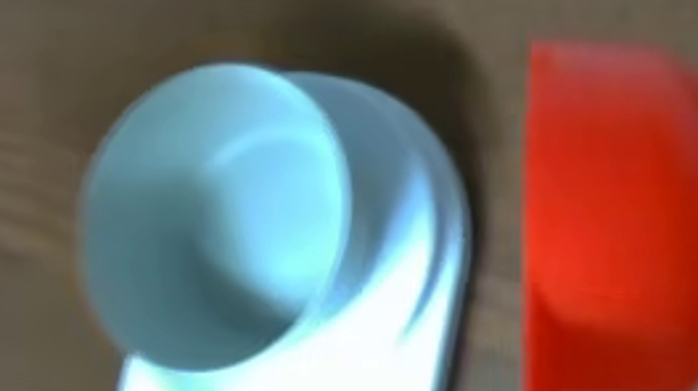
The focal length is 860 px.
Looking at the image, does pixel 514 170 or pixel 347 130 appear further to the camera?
pixel 514 170

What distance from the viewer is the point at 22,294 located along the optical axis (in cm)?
49.1

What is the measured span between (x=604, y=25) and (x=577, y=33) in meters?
0.012

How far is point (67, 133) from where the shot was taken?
500 millimetres

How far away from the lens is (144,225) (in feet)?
1.259

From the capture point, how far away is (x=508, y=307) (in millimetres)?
363

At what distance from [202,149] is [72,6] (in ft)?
0.581

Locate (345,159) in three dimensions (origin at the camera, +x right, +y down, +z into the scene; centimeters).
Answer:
(0.0, -1.3, 31.9)

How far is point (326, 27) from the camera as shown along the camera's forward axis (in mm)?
437

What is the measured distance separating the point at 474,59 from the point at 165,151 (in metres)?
0.140

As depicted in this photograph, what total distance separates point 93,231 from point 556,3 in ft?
0.715

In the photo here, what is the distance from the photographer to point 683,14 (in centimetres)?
35.4

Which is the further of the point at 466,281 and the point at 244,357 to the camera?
the point at 466,281

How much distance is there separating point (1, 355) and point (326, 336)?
217 millimetres

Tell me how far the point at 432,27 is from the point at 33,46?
240 mm

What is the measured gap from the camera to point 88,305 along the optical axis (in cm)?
46.9

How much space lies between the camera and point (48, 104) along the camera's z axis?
20.08 inches

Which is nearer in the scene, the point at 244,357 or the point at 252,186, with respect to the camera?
the point at 244,357

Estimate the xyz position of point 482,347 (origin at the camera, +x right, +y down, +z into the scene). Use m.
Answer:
(0.058, 0.066, 0.365)

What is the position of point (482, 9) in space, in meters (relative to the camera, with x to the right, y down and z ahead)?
(0.063, -0.086, 0.399)

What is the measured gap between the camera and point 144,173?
0.380m
